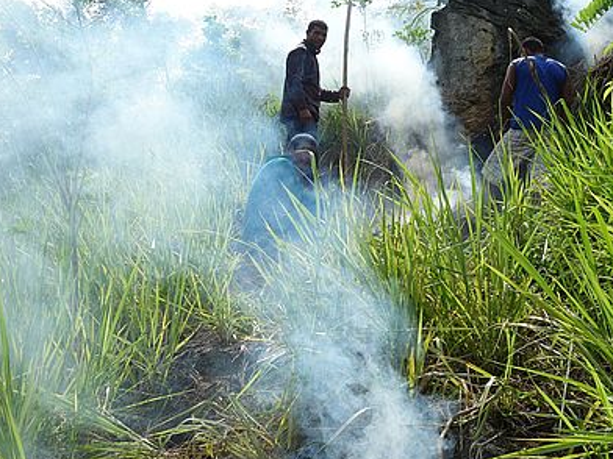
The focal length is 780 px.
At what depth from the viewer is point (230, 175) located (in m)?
5.20

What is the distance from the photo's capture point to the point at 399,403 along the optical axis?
2.22 meters

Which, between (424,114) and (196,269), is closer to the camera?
(196,269)

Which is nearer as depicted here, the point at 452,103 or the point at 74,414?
the point at 74,414

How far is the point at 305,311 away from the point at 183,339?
2.40 feet

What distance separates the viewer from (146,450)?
2.41 meters

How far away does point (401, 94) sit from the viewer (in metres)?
8.48

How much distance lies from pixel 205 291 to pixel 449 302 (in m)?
1.24

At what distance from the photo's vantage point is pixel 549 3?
800 centimetres

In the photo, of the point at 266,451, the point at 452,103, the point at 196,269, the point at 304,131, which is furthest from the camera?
the point at 452,103

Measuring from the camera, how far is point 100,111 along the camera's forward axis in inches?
200

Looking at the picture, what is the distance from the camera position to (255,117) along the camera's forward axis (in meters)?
7.90

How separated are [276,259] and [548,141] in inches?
52.8

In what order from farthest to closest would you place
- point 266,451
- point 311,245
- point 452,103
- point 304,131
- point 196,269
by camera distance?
1. point 452,103
2. point 304,131
3. point 196,269
4. point 311,245
5. point 266,451

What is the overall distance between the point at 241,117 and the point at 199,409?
5.46 m

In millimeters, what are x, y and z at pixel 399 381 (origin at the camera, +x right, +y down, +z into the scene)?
(273, 447, 2289)

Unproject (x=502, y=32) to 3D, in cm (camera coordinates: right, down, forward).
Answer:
(195, -196, 772)

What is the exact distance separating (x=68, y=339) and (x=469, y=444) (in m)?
1.37

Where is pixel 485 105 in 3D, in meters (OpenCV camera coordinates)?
(1.79, -1.24, 7.78)

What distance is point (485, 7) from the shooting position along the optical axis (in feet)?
25.6

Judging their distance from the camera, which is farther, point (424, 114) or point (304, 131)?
point (424, 114)

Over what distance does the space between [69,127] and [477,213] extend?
2.44 m

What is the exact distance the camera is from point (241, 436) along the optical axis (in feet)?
7.64
